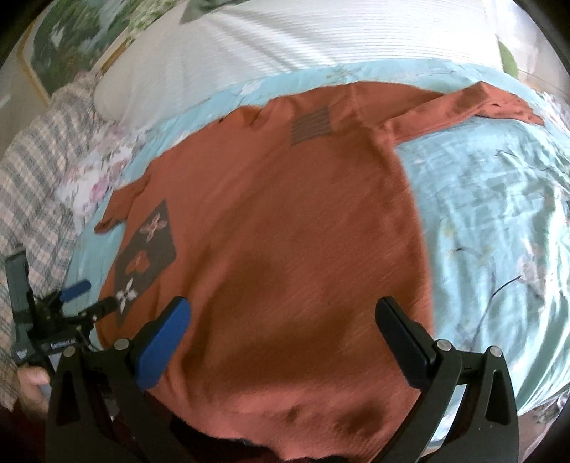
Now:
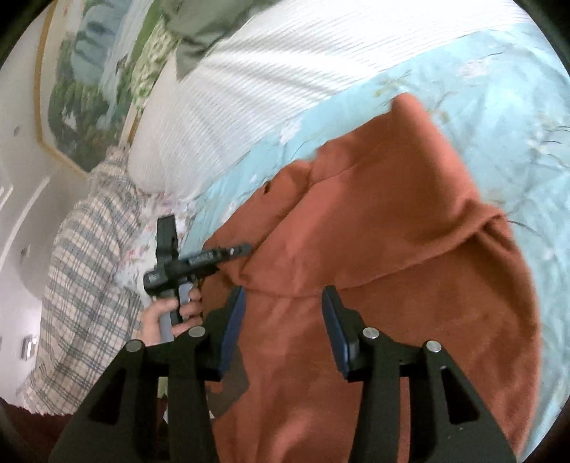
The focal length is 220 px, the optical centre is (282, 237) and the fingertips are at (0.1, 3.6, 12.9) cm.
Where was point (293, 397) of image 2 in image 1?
[219, 247]
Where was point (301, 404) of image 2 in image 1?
[224, 250]
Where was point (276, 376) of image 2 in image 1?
[202, 241]
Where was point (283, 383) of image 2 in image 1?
[209, 242]
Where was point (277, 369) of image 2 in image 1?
[203, 237]
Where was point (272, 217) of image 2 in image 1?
[220, 139]
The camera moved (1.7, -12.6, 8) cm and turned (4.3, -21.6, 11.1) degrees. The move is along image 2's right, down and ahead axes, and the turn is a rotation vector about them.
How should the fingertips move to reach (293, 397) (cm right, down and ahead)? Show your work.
Match in image 1: (219, 247)
Lens distortion: too large to triangulate
Estimated depth ≈ 18.1 cm
Right of the camera ≈ 1.2 cm
Down from the camera ≈ 16.4 cm
From the fingertips = (right, down, depth) - fingertips = (1.2, 16.4, 18.1) - (0.1, 3.6, 12.9) = (1.1, 12.8, 5.2) cm
Between the fingers? no
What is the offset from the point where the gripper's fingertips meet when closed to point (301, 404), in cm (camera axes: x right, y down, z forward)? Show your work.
Match in image 1: (224, 250)
Lens distortion: too large to triangulate
Estimated depth ≈ 16.9 cm
Right of the camera ≈ 1.9 cm
Down from the camera ≈ 16.4 cm
From the fingertips = (right, down, depth) - fingertips = (1.9, 16.4, 16.9) - (0.1, 3.6, 12.9) = (1.8, 12.8, 4.0) cm
Between the fingers? no
